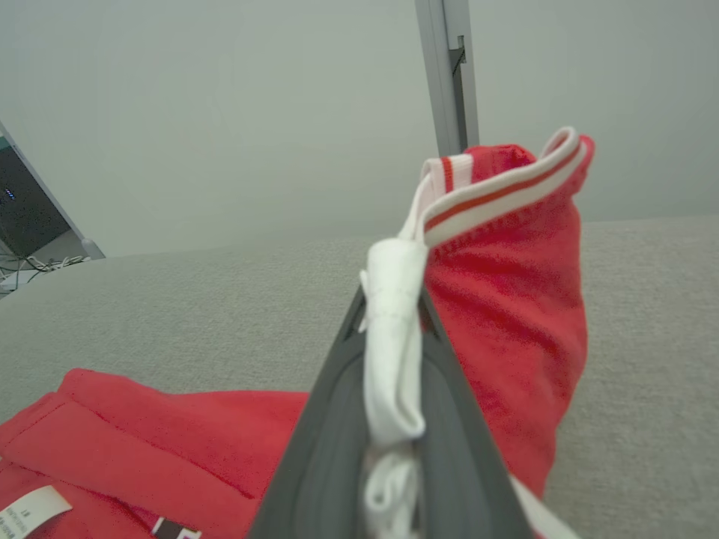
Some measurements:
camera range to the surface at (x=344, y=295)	29 cm
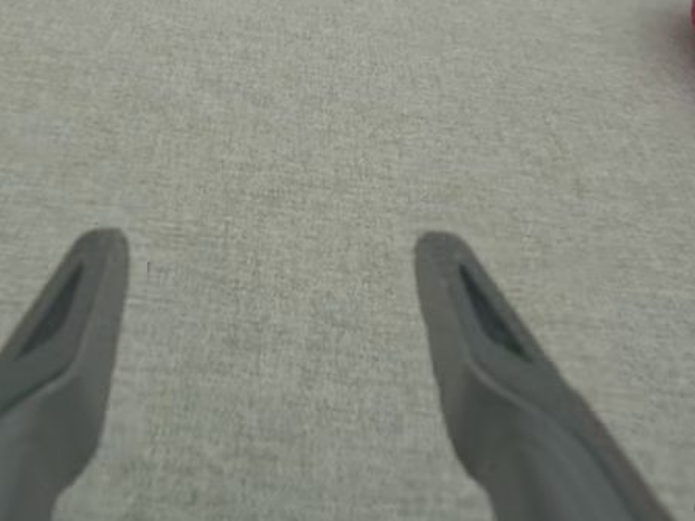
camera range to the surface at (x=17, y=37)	22 cm
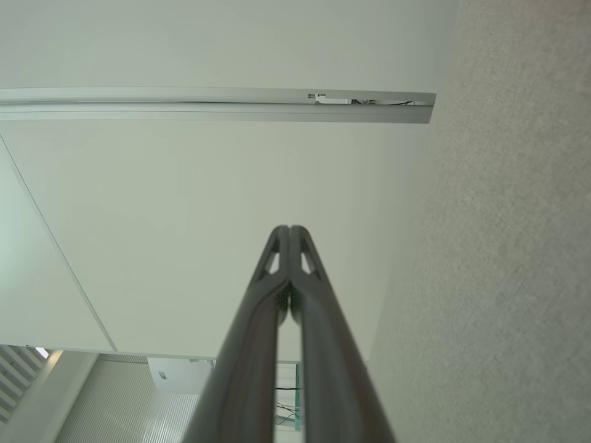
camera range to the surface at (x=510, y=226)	20 cm
